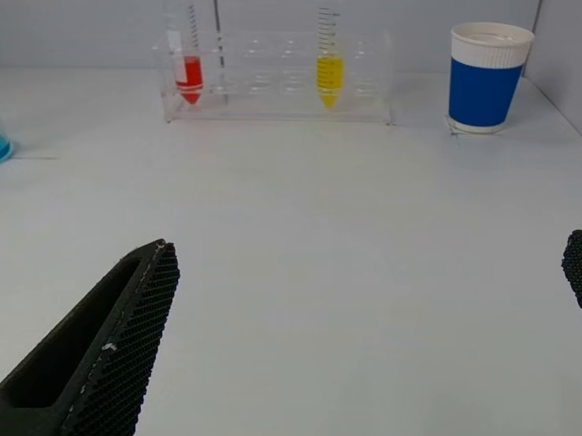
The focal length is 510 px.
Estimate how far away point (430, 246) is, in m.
0.371
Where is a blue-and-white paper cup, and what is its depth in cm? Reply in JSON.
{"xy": [490, 48], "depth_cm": 46.2}
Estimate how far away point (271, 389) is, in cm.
26.8
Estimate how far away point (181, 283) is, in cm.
32.9
